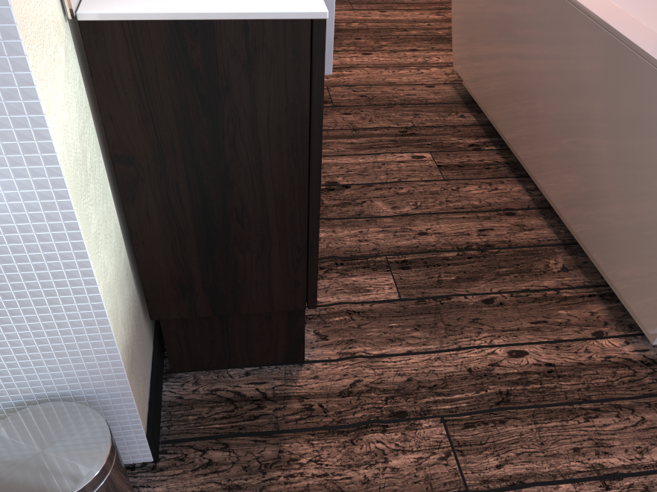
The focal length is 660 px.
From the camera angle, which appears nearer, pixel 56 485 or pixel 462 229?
pixel 56 485

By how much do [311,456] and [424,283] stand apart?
659 mm

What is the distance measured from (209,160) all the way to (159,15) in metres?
0.26

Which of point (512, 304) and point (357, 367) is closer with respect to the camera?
point (357, 367)

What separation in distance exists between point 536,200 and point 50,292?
1.70m

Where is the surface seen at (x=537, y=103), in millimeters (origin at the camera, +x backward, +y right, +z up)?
(-2100, 661, 452)

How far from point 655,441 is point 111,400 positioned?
1186mm

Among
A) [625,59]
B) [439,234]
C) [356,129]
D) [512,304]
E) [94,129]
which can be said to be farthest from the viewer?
[356,129]

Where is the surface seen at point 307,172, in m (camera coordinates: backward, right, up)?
(-1.22, -0.04, 0.13)

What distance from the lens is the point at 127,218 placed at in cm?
123

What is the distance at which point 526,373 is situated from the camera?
1.62m

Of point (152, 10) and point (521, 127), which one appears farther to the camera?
point (521, 127)

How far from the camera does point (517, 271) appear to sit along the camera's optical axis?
194 cm

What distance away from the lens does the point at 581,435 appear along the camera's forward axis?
1477 mm

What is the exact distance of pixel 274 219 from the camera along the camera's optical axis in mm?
1283

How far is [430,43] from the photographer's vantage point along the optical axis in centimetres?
345

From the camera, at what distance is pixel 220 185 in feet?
3.97

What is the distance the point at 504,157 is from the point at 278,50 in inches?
63.7

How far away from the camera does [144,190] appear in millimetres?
1197

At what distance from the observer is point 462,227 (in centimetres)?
212

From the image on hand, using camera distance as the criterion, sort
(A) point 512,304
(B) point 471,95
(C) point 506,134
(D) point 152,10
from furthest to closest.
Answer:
(B) point 471,95 → (C) point 506,134 → (A) point 512,304 → (D) point 152,10

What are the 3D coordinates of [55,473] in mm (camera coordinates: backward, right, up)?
(-1042, -434, -361)

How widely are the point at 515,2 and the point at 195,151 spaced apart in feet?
4.93
